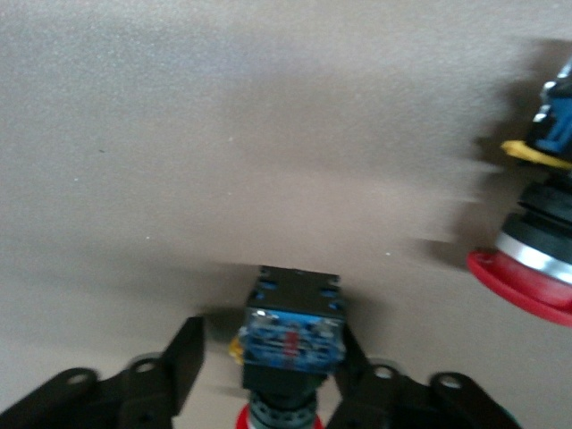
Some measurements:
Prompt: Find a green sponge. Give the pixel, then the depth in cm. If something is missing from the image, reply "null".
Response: null

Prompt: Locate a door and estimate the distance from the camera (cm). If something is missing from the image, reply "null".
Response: null

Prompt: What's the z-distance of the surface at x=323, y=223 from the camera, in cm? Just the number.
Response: 13

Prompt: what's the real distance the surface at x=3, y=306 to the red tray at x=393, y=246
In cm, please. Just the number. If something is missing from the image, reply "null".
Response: null

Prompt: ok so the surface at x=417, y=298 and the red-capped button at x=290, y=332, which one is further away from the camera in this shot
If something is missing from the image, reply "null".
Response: surface at x=417, y=298

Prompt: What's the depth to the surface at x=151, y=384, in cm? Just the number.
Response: 11

